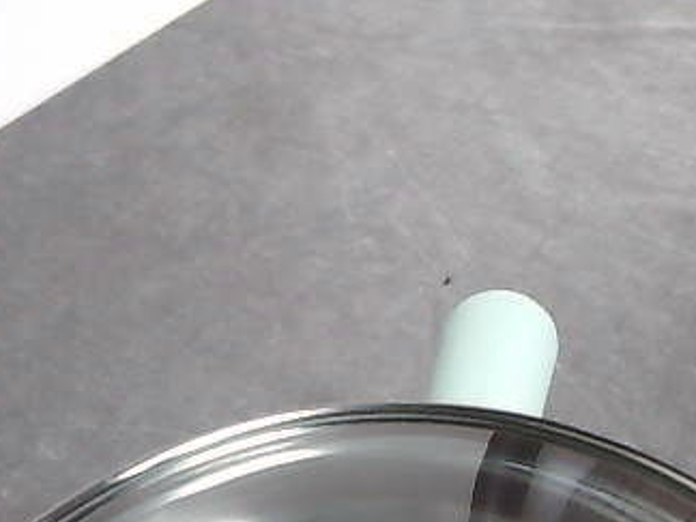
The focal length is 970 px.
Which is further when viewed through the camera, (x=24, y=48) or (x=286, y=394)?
(x=24, y=48)

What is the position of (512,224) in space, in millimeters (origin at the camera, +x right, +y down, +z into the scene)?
(84, -19, 499)

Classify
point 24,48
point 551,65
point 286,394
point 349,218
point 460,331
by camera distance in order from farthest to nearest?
point 551,65 > point 24,48 > point 349,218 > point 286,394 > point 460,331

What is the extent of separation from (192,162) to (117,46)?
0.142 metres

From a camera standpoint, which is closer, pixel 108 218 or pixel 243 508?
pixel 243 508

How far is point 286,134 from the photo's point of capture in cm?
57.7

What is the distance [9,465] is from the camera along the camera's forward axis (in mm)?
385

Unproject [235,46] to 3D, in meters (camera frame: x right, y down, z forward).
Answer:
(-0.073, -0.140, 0.665)

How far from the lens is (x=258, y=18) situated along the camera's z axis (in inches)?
27.42

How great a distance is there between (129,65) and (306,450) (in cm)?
51.4

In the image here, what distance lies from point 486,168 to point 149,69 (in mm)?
235

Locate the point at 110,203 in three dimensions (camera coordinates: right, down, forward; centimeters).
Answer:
(-12.4, -3.0, 52.6)

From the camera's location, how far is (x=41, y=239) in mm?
503

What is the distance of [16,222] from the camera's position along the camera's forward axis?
514 millimetres

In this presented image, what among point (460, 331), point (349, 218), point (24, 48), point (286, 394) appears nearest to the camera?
point (460, 331)

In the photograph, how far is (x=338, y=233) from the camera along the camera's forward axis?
1.638 feet

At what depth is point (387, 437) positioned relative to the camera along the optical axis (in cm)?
17.6

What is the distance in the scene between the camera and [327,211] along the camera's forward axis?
1.689 feet

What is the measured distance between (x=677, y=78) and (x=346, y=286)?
0.919 feet

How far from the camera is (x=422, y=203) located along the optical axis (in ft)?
1.696

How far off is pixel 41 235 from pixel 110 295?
6.4 centimetres

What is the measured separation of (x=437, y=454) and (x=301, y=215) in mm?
346

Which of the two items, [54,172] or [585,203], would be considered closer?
[585,203]
